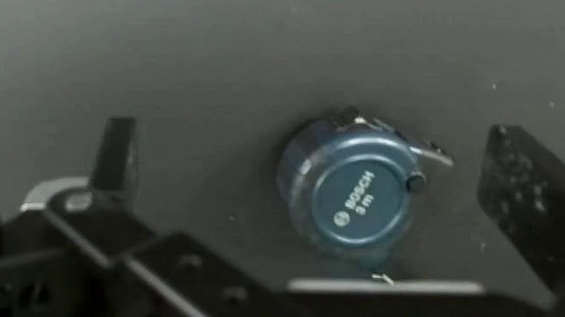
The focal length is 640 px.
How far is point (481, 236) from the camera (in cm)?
31.1
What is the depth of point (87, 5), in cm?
27.6
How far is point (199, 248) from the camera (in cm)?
9.6
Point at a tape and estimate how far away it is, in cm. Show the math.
Location: (359, 196)
Edges: (290, 139), (411, 221)
Size in pixels = sqrt((411 - 290)**2 + (221 - 139)**2) = 146 px
True size ~ 6.1 cm
Distance from the camera = focal length * true size / size in pixels = 640 * 6.1 / 146 = 26.7 cm
